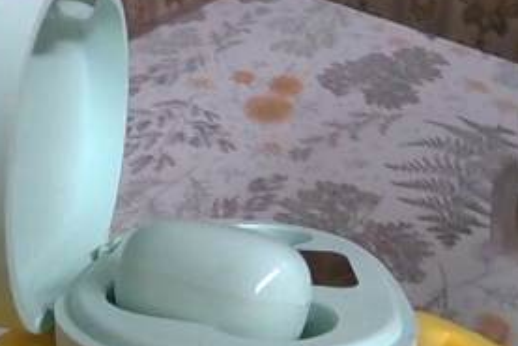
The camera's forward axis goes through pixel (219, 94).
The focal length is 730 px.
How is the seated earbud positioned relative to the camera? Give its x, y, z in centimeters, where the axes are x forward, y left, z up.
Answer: [7.1, -0.1, -1.8]
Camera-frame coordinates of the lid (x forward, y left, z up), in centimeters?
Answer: [6.1, 1.8, -0.4]
